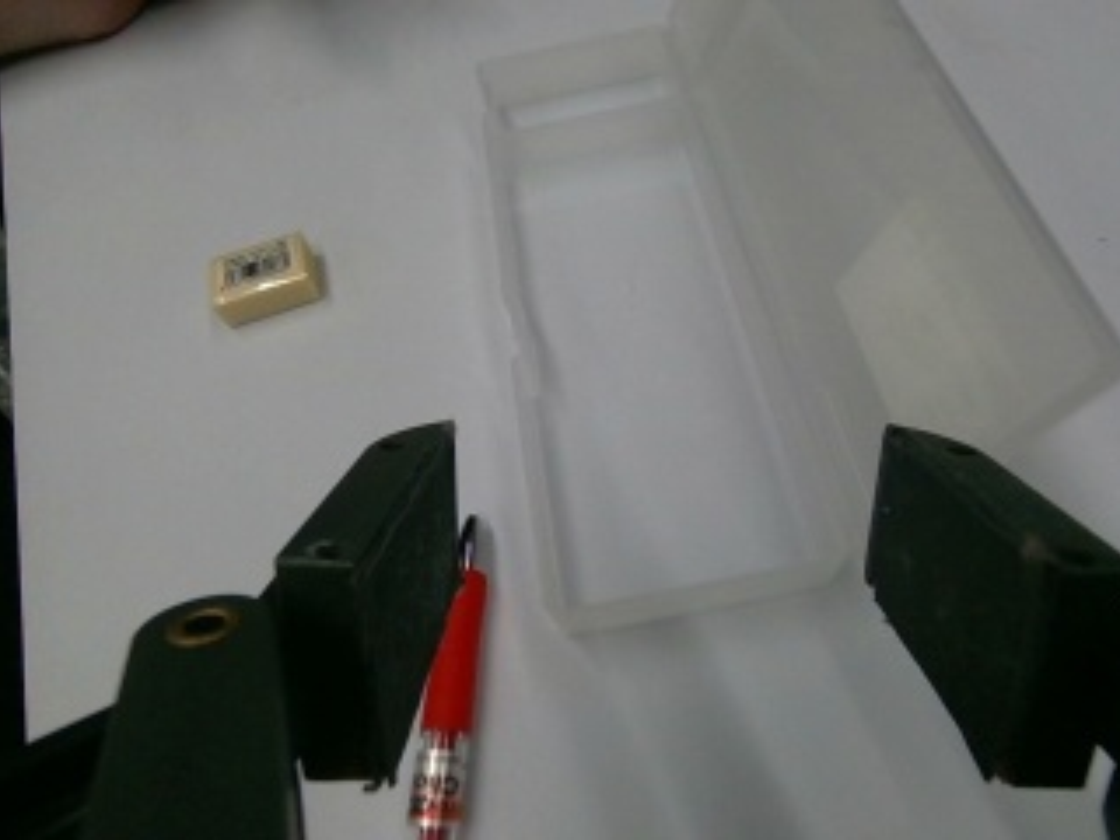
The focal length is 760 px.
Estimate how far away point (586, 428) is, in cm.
21.9
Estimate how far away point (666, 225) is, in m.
0.254
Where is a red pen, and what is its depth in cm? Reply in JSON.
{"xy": [439, 778], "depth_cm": 16.6}
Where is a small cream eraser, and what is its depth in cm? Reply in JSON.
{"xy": [264, 274], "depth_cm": 24.9}
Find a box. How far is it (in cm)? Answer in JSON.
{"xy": [789, 281], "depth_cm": 22.8}
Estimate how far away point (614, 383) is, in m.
0.225
